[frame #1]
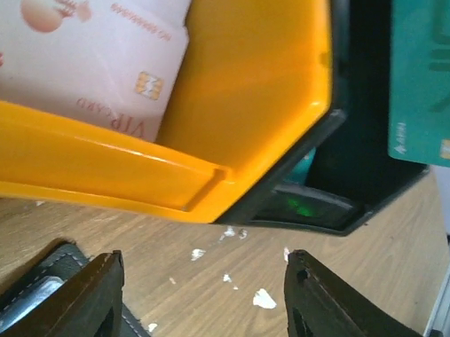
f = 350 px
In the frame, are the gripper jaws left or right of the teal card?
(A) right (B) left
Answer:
B
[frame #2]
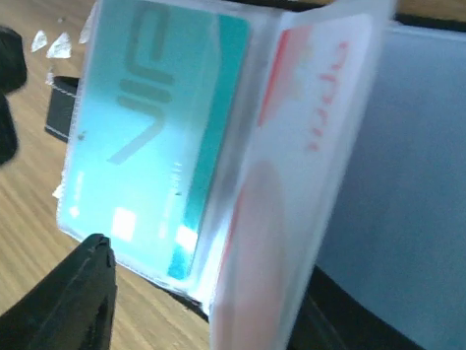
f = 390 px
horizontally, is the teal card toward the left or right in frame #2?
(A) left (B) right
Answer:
A
